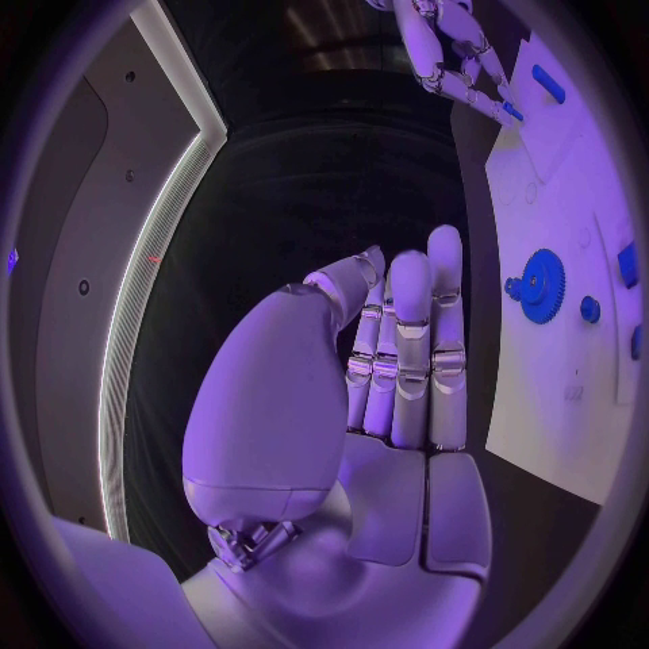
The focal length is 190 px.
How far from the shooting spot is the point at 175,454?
629 millimetres

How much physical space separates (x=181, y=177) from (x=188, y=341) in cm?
113.4

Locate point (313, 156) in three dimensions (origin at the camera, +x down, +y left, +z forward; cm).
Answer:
(-69.6, 7.4, 79.5)

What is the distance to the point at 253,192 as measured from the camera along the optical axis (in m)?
0.850

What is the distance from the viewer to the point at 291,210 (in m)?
0.748

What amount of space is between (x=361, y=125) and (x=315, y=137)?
0.854ft

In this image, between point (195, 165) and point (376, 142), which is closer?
point (376, 142)

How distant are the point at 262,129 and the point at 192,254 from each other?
882mm

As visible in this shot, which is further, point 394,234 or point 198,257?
point 198,257

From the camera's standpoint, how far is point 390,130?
727 mm

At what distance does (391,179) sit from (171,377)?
1.281 m

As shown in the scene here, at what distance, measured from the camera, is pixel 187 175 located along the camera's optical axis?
3.380 feet

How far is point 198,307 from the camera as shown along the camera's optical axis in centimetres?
77.7

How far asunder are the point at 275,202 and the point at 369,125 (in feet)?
2.047

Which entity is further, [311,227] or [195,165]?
[195,165]

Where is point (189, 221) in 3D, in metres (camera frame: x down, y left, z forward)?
(-0.583, 0.949, 0.992)

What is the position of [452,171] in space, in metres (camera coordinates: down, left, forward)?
(-0.560, -0.560, 0.608)

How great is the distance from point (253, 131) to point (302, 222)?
3.282ft

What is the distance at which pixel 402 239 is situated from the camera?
1.954 feet

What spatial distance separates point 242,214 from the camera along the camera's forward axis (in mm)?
833

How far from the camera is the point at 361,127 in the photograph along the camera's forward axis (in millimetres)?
770
